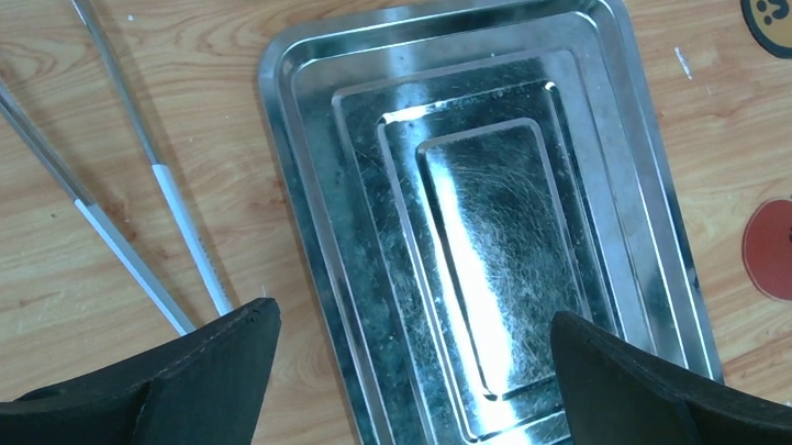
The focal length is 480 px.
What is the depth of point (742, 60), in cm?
36.5
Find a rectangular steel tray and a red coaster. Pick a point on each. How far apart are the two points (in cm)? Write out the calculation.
Rectangular steel tray: pixel (460, 110), depth: about 31.5 cm
Red coaster: pixel (787, 247), depth: about 36.8 cm
Offset across the image: about 27.7 cm
Depth offset = 36.8 - 31.5 = 5.3 cm
Straight-line distance = sqrt(offset across the image^2 + depth offset^2) = sqrt(27.7^2 + 5.3^2) = 28.2 cm
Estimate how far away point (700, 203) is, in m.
0.353
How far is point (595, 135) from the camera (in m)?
0.334
